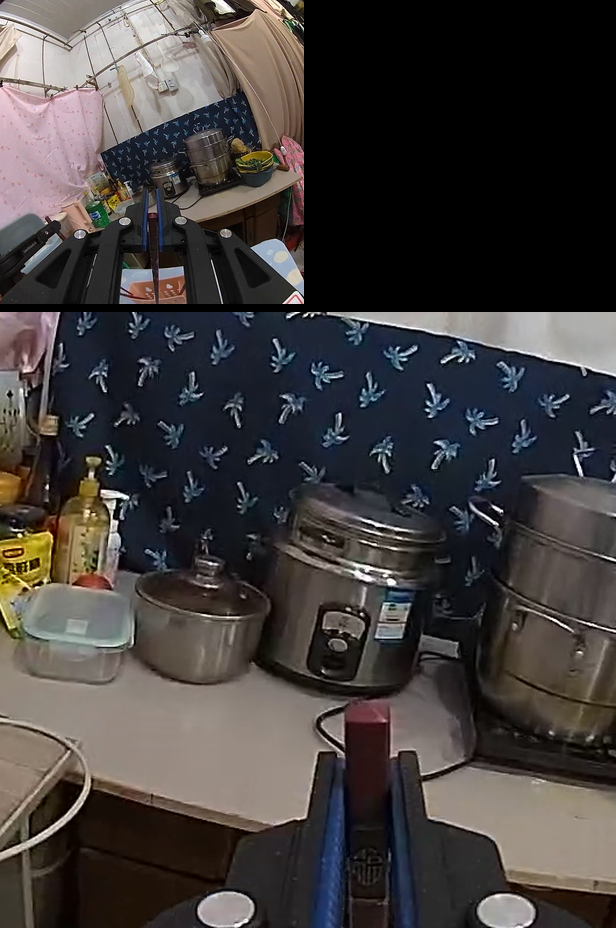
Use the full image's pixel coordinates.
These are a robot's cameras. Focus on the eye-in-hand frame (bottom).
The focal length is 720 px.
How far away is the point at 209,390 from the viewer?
1.172 meters

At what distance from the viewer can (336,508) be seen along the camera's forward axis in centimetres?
95.3

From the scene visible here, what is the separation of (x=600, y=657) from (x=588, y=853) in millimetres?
243

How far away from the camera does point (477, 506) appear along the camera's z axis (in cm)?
116.0

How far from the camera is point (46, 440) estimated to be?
1071mm

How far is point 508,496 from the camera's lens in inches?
45.09

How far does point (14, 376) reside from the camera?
1.139m

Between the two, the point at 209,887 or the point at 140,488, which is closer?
the point at 209,887

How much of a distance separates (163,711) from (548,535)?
524 mm

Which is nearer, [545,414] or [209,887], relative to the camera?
[209,887]

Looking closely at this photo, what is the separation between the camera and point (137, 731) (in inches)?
31.84

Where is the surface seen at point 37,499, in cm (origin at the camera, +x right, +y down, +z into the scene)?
(-43.5, -18.7, 107.6)

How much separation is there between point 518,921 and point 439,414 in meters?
1.126

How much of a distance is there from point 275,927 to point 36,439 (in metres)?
1.243

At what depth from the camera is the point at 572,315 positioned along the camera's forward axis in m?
1.147

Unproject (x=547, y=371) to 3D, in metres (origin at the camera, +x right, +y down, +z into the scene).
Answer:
(0.390, -0.407, 1.076)

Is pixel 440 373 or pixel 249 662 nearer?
pixel 249 662
